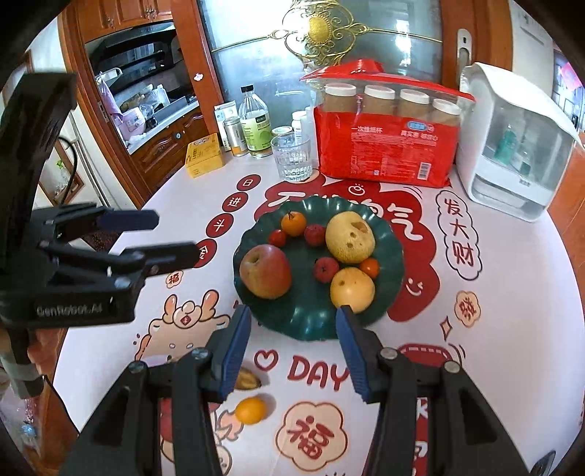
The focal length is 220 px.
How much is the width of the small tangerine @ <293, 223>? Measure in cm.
I'd put it at 3.9 cm.
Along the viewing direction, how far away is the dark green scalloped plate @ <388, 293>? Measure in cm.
About 25.7 cm.
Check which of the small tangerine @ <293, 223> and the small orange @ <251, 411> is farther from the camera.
The small tangerine is further.
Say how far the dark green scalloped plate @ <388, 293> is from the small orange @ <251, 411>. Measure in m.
My estimate is 0.212 m.
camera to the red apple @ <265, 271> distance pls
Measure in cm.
That's 26.0 cm.
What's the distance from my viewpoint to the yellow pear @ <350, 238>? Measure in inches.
Approximately 10.6 in.
